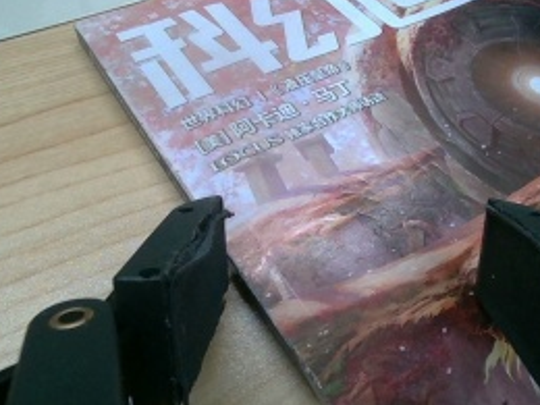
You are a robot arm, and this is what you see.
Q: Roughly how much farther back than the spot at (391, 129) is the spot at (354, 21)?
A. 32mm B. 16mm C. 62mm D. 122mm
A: A
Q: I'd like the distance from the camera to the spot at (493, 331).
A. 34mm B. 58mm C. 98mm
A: C
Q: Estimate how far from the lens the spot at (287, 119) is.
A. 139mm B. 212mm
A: A
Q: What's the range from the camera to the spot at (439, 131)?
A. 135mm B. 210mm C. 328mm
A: A
